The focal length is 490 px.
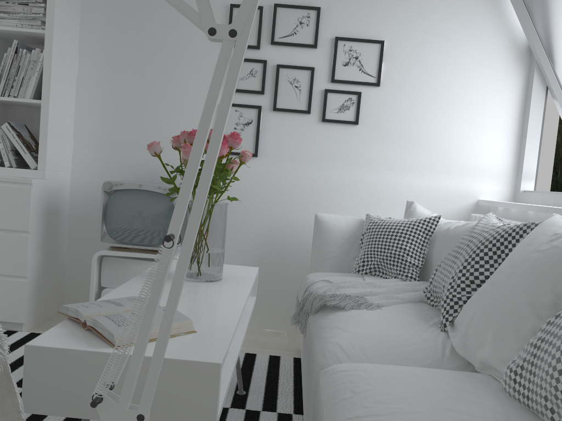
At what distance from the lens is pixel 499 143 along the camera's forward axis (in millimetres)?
2902

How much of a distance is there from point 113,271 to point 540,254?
2075mm

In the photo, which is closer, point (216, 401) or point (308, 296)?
point (216, 401)

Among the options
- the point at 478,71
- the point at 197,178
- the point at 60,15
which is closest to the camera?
the point at 197,178

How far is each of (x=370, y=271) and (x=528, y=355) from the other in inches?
53.2

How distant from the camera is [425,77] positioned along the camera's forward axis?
2889mm

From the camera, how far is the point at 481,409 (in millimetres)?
1084

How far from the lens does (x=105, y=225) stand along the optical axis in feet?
8.58

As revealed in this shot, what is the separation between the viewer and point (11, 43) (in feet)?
9.63

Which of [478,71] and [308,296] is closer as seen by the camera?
[308,296]

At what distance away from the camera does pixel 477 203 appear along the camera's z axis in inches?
115

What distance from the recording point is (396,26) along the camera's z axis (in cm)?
288

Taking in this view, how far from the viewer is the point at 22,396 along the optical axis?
111cm

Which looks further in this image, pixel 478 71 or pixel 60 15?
pixel 478 71

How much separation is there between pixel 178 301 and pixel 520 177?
289 cm

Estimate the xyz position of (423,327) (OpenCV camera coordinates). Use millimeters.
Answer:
(509, 417, 1732)

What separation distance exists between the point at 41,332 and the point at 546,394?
246 cm

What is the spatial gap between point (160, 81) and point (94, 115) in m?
0.45

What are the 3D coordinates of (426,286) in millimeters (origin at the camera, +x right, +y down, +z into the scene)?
(645, 340, 2163)

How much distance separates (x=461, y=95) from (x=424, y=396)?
220 centimetres

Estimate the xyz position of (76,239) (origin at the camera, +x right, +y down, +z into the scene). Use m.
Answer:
(-1.26, 0.18, 3.00)

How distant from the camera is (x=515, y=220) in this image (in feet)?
7.75

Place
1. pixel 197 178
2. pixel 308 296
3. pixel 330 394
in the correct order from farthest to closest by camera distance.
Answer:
pixel 308 296 > pixel 197 178 > pixel 330 394
